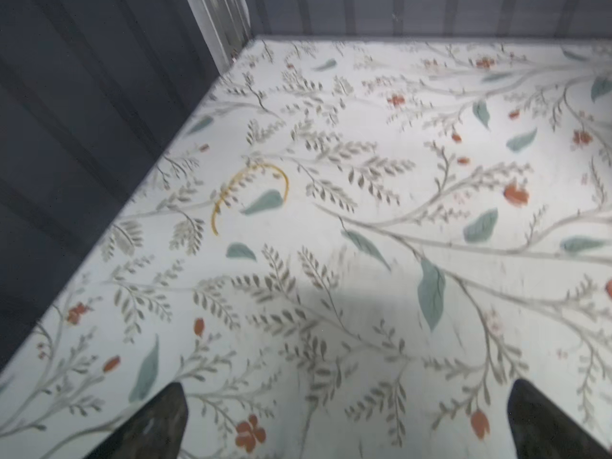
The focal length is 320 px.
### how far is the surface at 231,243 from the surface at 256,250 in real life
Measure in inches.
0.8 inches

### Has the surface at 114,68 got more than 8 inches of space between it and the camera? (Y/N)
Y

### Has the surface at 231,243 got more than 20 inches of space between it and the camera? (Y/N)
N

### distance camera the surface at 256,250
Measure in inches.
8.7 inches

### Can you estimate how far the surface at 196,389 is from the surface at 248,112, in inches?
8.6 inches

